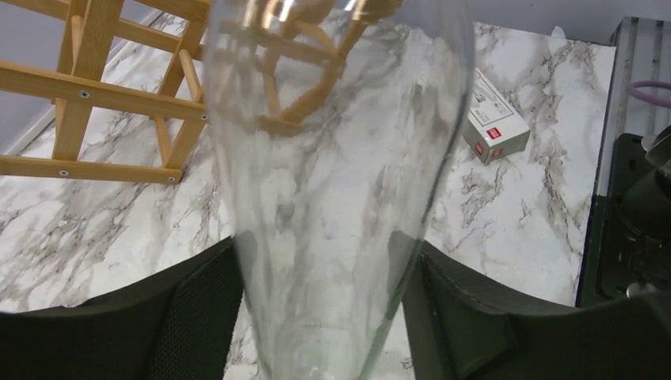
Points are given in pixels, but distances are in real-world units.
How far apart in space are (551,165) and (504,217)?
0.090 metres

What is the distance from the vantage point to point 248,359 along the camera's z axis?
0.323 meters

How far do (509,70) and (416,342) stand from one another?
45.8 centimetres

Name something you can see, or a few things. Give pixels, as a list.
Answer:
- clear glass wine bottle (340, 158)

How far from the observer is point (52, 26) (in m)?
0.501

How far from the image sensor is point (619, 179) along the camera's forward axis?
0.363 meters

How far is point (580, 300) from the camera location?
316mm

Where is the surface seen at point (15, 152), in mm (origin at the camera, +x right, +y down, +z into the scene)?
(-462, -60, 485)

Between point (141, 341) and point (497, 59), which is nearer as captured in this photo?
point (141, 341)

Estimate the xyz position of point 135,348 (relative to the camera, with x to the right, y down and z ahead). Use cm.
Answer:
(-3.8, 2.9, 6.3)

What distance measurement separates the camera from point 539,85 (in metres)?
0.444

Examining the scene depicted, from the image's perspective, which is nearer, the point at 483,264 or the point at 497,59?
the point at 483,264

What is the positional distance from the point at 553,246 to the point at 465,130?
157mm

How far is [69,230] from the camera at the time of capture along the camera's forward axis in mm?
412

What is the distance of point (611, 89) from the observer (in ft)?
1.409

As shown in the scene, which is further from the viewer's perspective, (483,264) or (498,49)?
(498,49)

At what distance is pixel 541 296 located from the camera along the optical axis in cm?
32.4

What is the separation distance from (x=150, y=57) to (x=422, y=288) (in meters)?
0.614
